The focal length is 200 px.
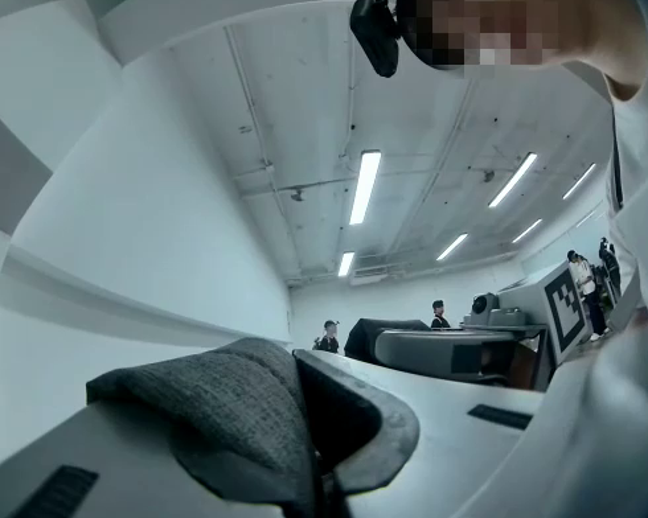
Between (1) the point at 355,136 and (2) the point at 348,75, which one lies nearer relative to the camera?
(2) the point at 348,75

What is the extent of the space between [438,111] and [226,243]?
3014 mm

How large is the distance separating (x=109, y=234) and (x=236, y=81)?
153.2cm

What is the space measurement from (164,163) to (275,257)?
11.089 ft

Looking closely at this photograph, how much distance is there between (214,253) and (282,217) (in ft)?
5.312

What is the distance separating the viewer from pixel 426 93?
6.161ft

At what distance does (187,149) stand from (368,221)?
3484 millimetres

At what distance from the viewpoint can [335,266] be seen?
17.938 feet

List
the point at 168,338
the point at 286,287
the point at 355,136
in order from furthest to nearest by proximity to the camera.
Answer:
the point at 286,287
the point at 355,136
the point at 168,338

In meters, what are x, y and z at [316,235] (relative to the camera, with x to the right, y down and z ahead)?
(-0.142, -0.471, 4.049)

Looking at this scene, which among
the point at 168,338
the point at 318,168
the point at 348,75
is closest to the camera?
the point at 168,338

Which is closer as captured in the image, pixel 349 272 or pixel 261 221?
pixel 261 221

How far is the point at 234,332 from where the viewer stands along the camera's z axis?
1.823 metres

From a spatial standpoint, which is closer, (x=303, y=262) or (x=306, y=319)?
(x=303, y=262)

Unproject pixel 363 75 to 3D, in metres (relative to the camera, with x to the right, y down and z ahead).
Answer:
(0.478, -1.845, 1.622)

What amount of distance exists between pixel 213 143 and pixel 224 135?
13.6 centimetres

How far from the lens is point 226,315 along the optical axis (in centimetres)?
148.6

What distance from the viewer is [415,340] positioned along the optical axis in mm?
134

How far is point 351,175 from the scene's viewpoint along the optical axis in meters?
2.735

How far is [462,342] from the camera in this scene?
0.384ft

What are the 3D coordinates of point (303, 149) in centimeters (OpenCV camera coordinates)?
(-21.2, -131.4, 221.3)

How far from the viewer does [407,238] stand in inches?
200.00

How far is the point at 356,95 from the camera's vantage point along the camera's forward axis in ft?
5.956
